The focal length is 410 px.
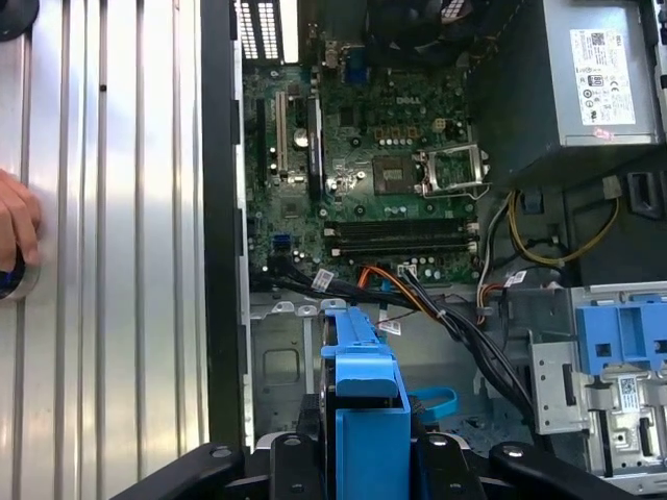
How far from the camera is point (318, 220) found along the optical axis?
42.9 centimetres

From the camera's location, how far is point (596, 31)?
317mm

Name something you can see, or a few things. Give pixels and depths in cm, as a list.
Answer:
- cage floor (282, 365): 42.6 cm

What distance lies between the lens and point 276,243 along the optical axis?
1.364 feet

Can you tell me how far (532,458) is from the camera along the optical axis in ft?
0.357

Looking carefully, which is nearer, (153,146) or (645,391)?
(645,391)

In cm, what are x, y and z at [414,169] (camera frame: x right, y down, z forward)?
(8.8, -9.3, 44.2)

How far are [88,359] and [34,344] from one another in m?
0.056

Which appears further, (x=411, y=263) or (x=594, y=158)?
(x=411, y=263)

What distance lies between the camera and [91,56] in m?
0.454

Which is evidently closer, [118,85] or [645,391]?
[645,391]

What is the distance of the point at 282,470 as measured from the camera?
98 mm

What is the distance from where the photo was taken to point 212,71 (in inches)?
10.91

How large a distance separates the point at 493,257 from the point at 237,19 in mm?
327

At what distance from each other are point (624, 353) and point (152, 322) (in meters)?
0.412

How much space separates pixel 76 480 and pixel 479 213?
1.628ft

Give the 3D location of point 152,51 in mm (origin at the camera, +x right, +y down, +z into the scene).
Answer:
(-201, -230, 459)

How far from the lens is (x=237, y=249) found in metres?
0.268
